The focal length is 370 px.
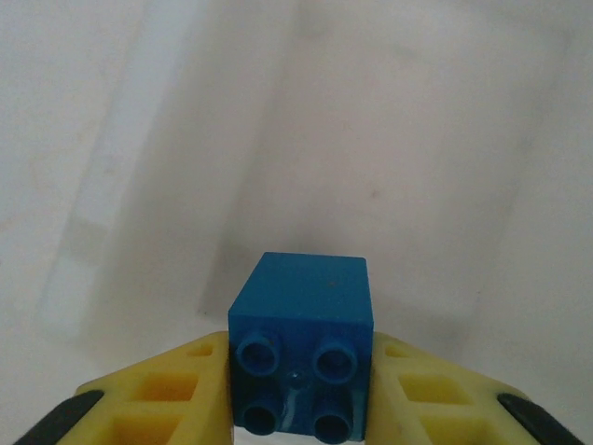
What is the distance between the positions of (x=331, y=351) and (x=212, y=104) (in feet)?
0.33

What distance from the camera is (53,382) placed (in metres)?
0.14

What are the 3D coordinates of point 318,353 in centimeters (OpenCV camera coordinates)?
(0.4, 2.7, 7.5)

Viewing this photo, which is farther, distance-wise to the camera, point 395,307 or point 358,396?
point 395,307

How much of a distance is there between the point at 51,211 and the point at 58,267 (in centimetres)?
2.2

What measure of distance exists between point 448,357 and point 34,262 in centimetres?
16.0

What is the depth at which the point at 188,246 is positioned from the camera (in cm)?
13.8

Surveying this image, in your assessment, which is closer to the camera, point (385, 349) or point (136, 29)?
point (385, 349)

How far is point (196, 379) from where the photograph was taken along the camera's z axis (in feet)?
0.23

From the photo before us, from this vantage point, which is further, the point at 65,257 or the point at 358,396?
the point at 65,257

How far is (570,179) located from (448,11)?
0.249 feet

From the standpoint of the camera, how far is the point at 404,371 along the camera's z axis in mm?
72

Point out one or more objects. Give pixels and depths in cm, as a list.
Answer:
- blue lego (300,311): 8.1 cm

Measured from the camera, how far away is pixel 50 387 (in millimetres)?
139

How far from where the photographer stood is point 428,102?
0.439ft

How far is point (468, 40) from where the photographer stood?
13.3 cm

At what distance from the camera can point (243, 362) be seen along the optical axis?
7.8cm

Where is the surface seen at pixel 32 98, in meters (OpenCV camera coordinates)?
(-0.101, -0.048, 0.139)
